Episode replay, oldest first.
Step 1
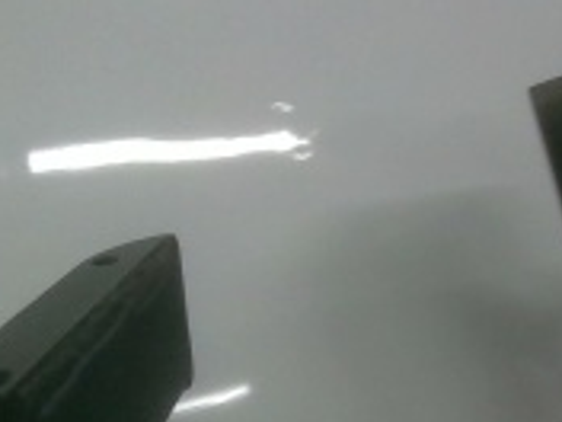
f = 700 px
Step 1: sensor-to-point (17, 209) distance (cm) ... 18.2
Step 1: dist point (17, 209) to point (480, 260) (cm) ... 14.7
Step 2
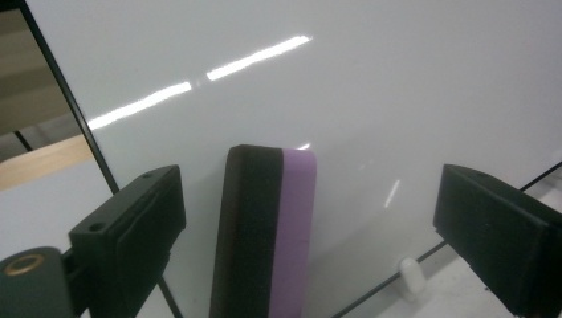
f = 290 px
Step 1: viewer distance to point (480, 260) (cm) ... 24.1
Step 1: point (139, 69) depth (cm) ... 20.3
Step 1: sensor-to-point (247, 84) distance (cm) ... 21.7
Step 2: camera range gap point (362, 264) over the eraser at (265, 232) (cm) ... 6.7
